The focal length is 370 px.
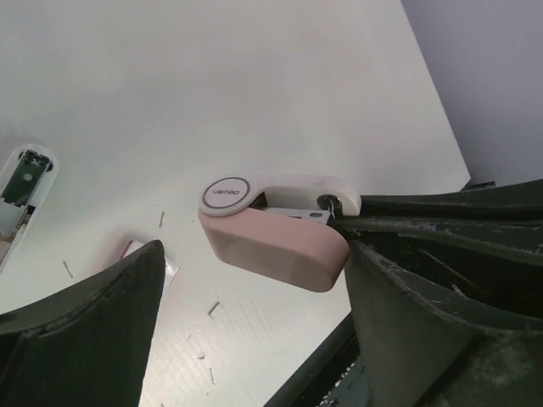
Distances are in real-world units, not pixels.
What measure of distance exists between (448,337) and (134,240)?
0.744 feet

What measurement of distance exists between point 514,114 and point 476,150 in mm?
80

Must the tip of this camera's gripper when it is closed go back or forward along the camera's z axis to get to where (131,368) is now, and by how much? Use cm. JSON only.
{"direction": "back", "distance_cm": 4.3}

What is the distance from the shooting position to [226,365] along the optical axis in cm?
28.7

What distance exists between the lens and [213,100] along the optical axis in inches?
12.51

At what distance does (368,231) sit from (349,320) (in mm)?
268

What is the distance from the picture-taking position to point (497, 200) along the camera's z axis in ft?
0.46

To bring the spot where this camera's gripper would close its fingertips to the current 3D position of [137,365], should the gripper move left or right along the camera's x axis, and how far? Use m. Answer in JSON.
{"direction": "left", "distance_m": 0.035}

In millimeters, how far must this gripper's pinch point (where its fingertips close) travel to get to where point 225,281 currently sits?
158

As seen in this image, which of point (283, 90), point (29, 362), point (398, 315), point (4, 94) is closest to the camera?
point (29, 362)

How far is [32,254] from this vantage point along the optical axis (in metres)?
0.22

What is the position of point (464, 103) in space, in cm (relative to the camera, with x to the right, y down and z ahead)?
(31.6, -16.5, 60.8)

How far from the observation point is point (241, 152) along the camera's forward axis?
32.8 cm

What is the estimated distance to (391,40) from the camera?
515 mm

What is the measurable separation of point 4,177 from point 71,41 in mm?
109

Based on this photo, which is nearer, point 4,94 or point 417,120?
point 4,94

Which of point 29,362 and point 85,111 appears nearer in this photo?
point 29,362

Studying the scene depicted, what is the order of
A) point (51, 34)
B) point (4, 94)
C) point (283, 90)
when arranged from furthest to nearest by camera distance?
point (283, 90) → point (51, 34) → point (4, 94)

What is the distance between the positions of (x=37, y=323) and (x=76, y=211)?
193 millimetres

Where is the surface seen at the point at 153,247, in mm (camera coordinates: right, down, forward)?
(-43, 16, 132)

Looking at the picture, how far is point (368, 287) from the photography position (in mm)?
117

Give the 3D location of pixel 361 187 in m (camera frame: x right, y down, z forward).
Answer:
(0.103, -0.018, 0.424)

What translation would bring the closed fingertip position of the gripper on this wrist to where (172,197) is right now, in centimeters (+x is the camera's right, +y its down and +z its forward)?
(-6.9, -2.3, 13.2)

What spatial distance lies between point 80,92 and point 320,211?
8.02 inches

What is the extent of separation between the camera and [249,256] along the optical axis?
0.14 metres

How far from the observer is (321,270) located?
12.5 cm

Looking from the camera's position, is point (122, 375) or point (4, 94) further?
point (4, 94)
